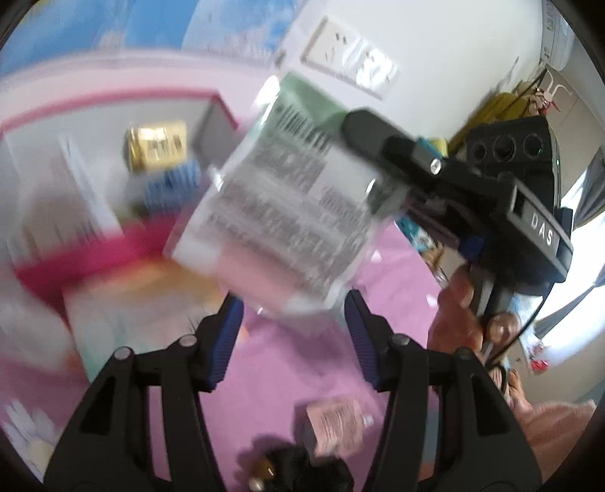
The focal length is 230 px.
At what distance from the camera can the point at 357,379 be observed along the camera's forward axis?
0.23 meters

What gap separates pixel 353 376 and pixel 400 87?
57.2cm

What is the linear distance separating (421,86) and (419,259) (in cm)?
43.7

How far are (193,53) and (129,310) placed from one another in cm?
28.8

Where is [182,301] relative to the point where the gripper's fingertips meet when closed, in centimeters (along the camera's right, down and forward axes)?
(-7.7, 0.9, 1.6)

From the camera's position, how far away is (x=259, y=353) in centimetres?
20.3

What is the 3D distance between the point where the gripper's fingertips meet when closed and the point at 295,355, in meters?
0.12

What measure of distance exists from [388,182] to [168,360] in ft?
0.35

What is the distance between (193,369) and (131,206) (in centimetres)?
21.6

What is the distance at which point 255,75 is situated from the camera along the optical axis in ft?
0.90

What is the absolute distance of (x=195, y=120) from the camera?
0.26 m

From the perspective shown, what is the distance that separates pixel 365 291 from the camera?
12.28 inches

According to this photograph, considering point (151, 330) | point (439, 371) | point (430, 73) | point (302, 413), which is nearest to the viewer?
point (439, 371)

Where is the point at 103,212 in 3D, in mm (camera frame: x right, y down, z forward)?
(-181, -26, 168)

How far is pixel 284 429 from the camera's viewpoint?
165 millimetres

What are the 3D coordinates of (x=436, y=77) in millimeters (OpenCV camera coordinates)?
(380, -430, 416)

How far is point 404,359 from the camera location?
0.07m

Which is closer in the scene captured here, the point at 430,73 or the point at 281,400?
the point at 281,400

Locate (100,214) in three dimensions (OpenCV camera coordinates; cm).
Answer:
(-18.4, -2.4, 16.5)

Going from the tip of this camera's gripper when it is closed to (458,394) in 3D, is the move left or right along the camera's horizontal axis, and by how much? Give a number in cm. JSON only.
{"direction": "right", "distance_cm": 5.2}

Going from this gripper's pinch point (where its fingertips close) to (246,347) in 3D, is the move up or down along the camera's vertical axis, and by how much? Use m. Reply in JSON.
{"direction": "down", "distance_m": 0.067}

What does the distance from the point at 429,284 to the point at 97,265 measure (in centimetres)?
50.3

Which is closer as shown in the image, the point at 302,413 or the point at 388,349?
the point at 388,349

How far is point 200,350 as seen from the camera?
0.07 meters

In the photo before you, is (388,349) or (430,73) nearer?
(388,349)

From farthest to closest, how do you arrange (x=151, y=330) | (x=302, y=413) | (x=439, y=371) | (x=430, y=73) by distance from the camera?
(x=430, y=73) > (x=302, y=413) > (x=151, y=330) > (x=439, y=371)

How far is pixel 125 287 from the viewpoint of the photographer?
0.13 m
